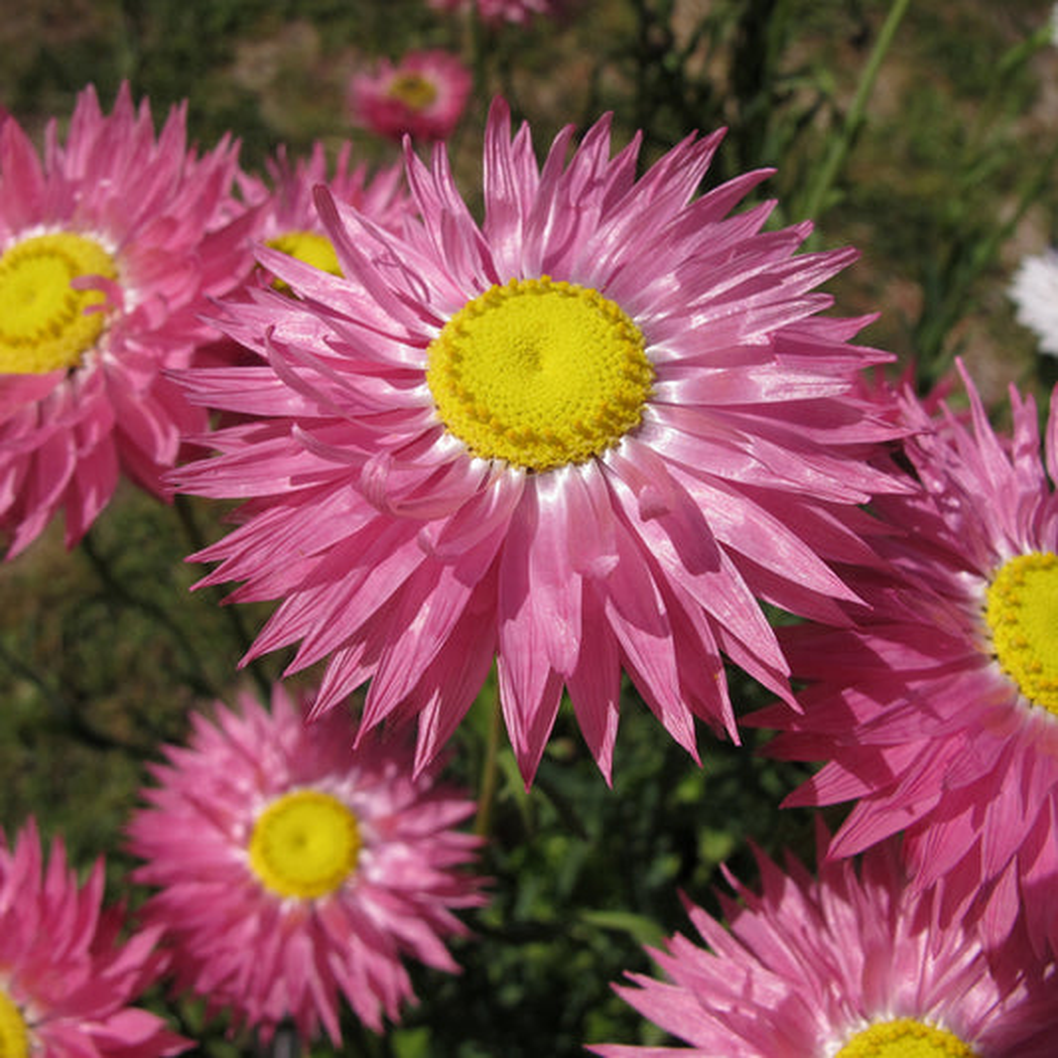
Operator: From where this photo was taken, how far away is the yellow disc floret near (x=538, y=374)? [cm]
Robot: 11.7 cm
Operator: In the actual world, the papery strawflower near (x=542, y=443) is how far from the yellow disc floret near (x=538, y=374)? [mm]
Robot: 5 mm
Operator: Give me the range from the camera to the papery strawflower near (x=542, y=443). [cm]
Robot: 11.7 cm
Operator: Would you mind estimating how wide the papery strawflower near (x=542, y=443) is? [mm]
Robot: 50 mm
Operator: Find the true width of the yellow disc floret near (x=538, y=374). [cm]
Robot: 1.6 cm
